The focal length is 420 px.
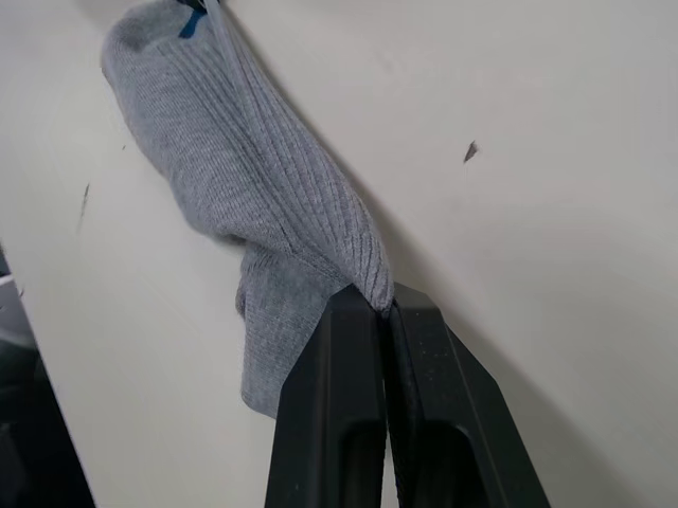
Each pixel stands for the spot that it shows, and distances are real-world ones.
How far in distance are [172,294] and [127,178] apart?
5.3 centimetres

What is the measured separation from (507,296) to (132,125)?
14.5cm

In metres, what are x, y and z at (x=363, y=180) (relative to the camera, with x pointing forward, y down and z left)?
(0.125, -0.022, -0.007)

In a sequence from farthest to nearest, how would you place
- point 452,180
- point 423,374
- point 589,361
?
point 452,180 → point 589,361 → point 423,374

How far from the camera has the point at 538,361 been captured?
103mm

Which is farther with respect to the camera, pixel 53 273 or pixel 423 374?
pixel 53 273

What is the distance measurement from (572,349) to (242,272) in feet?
0.299

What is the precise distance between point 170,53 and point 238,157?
0.068 metres

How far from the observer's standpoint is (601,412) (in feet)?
0.316

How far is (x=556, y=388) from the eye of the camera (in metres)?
0.100

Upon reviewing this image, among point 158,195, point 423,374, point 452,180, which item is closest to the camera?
point 423,374

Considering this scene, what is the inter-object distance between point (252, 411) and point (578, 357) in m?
0.087

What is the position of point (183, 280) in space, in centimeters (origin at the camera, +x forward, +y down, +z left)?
(13.4, 0.9, 5.0)

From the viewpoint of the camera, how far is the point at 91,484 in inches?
5.17

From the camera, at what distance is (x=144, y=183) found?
0.152 metres

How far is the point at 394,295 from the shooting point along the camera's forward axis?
0.085m

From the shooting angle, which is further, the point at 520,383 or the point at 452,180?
the point at 452,180

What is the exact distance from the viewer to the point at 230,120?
137mm

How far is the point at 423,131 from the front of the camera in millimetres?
130

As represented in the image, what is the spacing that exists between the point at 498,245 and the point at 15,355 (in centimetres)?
32.8

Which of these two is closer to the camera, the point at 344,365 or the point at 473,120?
the point at 344,365

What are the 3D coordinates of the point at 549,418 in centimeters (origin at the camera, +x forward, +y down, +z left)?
(9.9, 4.0, -5.1)

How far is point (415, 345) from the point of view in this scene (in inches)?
2.68
